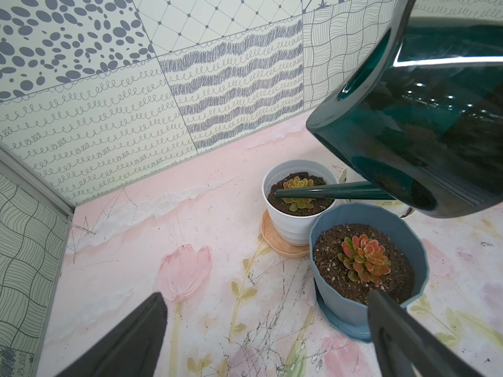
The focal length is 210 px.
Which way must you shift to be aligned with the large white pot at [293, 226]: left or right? right
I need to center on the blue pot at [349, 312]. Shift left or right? right
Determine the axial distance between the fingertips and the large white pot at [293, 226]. approximately 20.6 cm
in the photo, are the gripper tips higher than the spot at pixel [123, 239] no
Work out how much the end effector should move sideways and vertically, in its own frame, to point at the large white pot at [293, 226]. right 4.1 cm, down 11.9 cm
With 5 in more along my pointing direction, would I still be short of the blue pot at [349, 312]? no
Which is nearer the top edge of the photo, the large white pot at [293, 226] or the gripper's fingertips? the large white pot at [293, 226]
